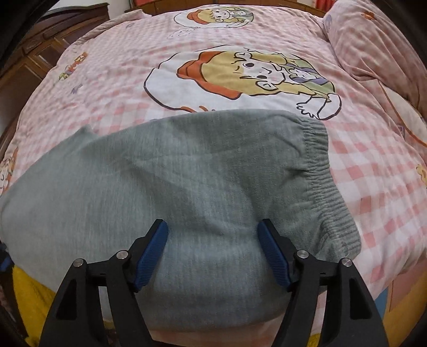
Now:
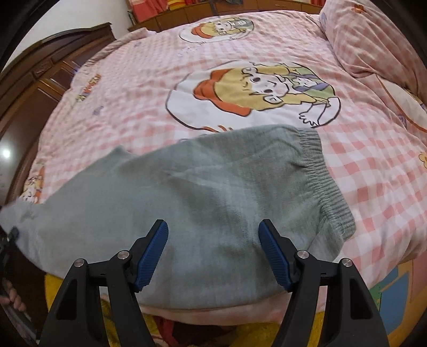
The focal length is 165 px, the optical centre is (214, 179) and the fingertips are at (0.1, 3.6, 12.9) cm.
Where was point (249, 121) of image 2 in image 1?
[237, 104]
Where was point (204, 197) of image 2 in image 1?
[173, 196]
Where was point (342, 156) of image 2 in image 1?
[344, 156]
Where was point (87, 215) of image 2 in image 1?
[46, 203]
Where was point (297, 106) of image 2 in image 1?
[294, 96]
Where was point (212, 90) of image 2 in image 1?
[198, 71]
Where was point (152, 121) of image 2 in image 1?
[125, 98]
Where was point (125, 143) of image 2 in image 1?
[93, 122]
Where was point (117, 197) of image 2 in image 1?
[75, 185]
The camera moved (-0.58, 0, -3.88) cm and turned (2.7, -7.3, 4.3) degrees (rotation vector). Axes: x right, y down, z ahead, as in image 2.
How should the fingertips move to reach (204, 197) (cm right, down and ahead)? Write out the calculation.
In image 1: (173, 196)
Lens distortion: small
With the camera's turn undone = (173, 196) rotated by (-2.7, 7.3, -4.3) degrees = (196, 206)
Parallax in y = 206 − 197 = 9 px, too small to triangulate
Depth ≈ 15.1 cm
Right of the camera = (x − centre x) × depth / focal length = (204 − 214) × 15.1 / 165 = -0.9 cm
Down from the camera = (y − centre y) × depth / focal length = (197 − 179) × 15.1 / 165 = 1.6 cm
From the fingertips = (right, down, depth) − fingertips = (-0.9, 1.6, 15.1) − (0.1, 3.6, 12.9) = (-1.0, -2.0, 2.2) cm
Between the fingers? no
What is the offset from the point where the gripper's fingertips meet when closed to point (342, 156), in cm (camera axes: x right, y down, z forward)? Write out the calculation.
In image 1: (344, 156)
Lens distortion: significant, but it mostly cancels in the depth
With the camera's turn undone = (344, 156) rotated by (-2.7, 7.3, -4.3) degrees = (379, 150)
Parallax in x = 379 − 342 = 37 px
Pixels from centre = 379 − 214 = 165 px
Depth = (focal length × move right − pixels from centre × move ahead) / parallax = (165 × (-0.58) − 165 × (-3.88)) / 37 = (-95.7 − (-640.2)) / 37 = 544.5 / 37 = 14.7 cm
Right of the camera ≈ 15.0 cm
Down from the camera ≈ -2.7 cm
From the fingertips = (right, down, depth) − fingertips = (15.0, -2.7, 14.7) − (0.1, 3.6, 12.9) = (14.9, -6.3, 1.8) cm
Between the fingers? no
